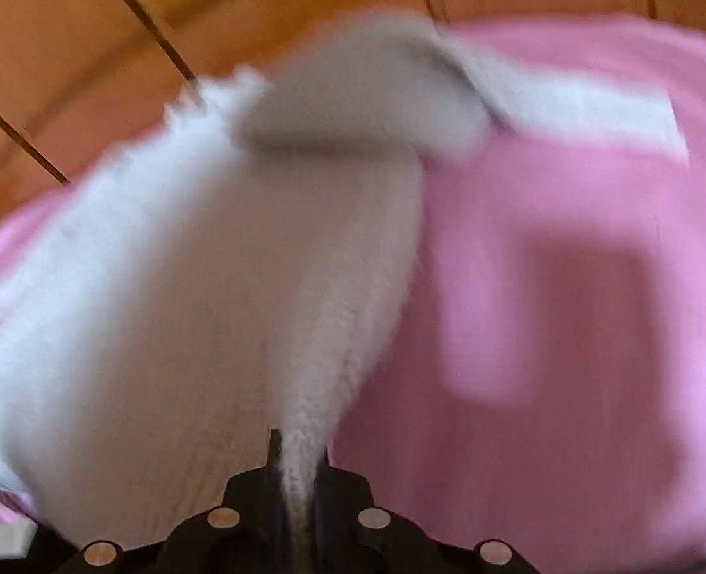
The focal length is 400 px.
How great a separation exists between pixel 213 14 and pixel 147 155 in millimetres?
242

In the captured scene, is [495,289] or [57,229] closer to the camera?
[495,289]

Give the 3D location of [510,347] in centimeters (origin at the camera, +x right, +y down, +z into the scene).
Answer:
(6.8, 2.3, 16.0)

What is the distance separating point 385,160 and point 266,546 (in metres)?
0.23

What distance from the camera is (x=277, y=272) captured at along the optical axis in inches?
7.83

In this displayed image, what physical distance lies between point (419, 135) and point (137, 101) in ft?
1.77

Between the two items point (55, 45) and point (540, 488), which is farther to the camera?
point (55, 45)

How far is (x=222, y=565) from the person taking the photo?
0.06 meters

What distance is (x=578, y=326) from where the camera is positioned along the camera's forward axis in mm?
156

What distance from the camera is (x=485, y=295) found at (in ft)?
0.58

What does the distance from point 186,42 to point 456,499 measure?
0.63 m

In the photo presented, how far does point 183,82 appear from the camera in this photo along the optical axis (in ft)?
1.75

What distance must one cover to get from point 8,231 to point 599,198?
1.01 m

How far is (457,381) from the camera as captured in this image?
156 mm

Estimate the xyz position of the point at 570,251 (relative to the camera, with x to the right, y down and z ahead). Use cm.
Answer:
(11.0, -2.1, 17.9)

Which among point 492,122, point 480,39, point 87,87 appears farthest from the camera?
point 87,87

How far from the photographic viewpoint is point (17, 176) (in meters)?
0.61

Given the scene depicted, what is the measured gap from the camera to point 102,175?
0.46 m

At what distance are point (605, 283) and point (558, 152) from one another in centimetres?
10.5

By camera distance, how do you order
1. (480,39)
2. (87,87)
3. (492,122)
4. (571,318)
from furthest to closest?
(87,87)
(480,39)
(492,122)
(571,318)

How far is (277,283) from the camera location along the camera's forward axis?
19.4 cm

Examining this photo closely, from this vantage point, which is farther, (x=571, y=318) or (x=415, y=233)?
(x=415, y=233)

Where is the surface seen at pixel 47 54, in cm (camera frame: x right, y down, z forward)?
(-46.8, -41.8, 42.5)
